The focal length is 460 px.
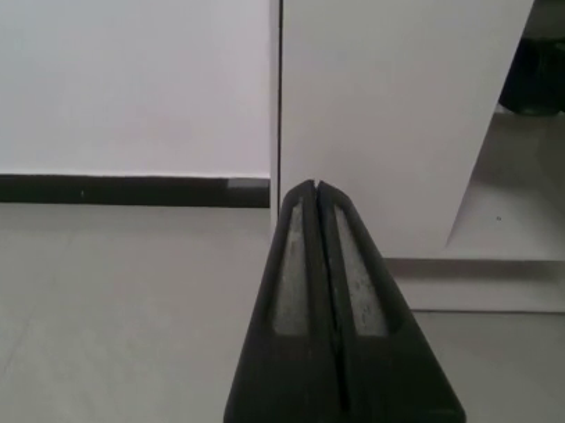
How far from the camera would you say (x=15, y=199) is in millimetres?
980

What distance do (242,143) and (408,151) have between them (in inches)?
16.07

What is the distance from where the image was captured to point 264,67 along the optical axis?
0.794 metres

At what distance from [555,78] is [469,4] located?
26.3 centimetres

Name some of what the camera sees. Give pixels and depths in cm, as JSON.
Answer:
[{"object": "floor", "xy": [45, 323], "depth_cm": 77.4}]

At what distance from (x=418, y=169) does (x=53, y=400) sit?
63.3 cm

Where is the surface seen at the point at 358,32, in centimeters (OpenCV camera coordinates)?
(7.9, -18.5, 46.8)

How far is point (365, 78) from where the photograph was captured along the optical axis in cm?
50.2

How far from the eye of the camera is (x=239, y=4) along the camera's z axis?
0.724m

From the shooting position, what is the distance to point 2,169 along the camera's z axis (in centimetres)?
93.6

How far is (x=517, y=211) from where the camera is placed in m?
0.777

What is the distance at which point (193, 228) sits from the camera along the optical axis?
0.942 m

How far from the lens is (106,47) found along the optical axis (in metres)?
0.770

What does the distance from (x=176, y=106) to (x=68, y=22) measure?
0.219 m

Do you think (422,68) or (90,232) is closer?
(422,68)

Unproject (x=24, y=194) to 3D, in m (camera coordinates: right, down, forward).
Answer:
(-0.558, -0.036, 0.969)

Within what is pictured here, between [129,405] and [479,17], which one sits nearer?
[479,17]
